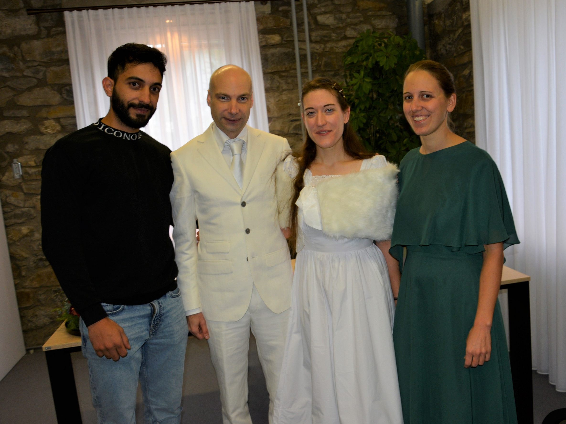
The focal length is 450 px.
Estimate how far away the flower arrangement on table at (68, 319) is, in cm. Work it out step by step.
Opposite edges: (59, 307), (80, 335)
True span ≈ 15.8 cm
Apparent span = √((80 − 59)² + (335 − 307)²) = 35 px
Depth = focal length × true span ÷ apparent span = 450 × 15.8 ÷ 35 = 203.1 cm
